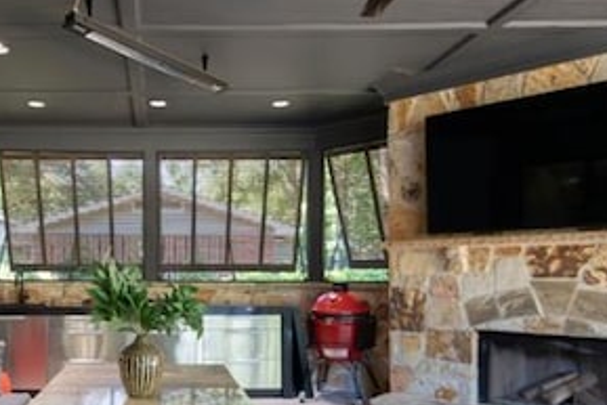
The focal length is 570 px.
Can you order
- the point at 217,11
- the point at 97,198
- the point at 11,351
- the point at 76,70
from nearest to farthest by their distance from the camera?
the point at 217,11 < the point at 76,70 < the point at 11,351 < the point at 97,198

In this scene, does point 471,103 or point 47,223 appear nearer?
point 471,103

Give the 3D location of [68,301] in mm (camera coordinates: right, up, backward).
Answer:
(-2558, -1054, -5757)

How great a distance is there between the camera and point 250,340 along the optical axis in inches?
228

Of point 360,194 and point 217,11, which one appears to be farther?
point 360,194

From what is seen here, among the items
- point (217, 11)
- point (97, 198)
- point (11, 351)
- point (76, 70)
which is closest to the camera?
point (217, 11)

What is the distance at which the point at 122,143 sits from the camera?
242 inches

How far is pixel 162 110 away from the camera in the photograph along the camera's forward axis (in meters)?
5.56

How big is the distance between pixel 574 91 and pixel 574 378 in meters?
2.08

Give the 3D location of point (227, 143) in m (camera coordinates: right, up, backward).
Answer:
(-0.88, 0.63, -6.40)

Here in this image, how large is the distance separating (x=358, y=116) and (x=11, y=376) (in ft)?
14.5

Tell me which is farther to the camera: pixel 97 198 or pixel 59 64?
pixel 97 198

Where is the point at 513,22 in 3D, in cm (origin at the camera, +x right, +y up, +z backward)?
(123, 108, -413)

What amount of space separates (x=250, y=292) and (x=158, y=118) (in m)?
2.08

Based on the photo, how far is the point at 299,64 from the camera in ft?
15.1

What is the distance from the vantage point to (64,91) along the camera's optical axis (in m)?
4.78

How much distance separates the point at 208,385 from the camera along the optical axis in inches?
132

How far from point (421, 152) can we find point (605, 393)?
228 cm

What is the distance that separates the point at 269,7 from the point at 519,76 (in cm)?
219

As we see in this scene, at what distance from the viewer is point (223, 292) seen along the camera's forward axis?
614cm

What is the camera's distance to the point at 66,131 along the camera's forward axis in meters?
5.98

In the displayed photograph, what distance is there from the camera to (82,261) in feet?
19.9

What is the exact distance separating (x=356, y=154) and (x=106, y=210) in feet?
9.06
